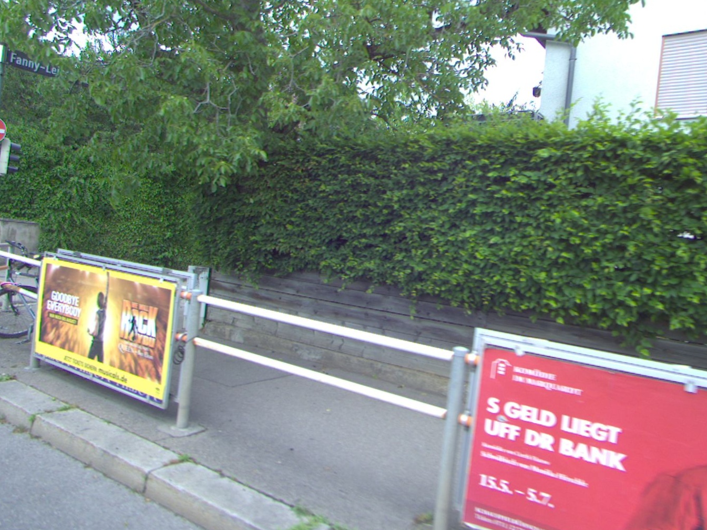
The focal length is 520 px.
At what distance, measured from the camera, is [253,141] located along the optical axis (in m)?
5.10

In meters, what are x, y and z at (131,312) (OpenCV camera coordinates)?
(-1.71, 0.35, 4.21)

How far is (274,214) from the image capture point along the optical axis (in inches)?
254

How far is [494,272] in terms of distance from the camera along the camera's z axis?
4841 millimetres

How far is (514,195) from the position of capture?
469 cm

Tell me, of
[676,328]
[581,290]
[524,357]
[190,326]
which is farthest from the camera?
[190,326]

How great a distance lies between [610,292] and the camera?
4238 mm

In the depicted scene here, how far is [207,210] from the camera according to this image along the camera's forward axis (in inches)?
275

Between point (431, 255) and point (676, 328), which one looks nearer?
point (676, 328)

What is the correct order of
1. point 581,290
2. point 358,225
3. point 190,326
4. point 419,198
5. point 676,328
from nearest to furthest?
point 676,328 < point 581,290 < point 419,198 < point 358,225 < point 190,326

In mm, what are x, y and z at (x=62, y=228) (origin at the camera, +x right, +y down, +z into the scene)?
(-7999, -978, 15203)

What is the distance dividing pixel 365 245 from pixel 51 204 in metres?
12.4

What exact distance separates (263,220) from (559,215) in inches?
142

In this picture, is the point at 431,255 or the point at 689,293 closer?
the point at 689,293

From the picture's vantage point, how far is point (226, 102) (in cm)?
587

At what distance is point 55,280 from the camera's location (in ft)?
15.7

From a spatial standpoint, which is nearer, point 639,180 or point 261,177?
point 639,180

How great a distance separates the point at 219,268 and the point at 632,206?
5305 mm

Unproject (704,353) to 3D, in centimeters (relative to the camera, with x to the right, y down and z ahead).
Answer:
(296, 72, 411)

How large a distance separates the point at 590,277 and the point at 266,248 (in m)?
3.82

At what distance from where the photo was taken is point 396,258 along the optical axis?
5.52m

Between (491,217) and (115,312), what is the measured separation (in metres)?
3.36

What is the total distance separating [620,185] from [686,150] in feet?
1.82
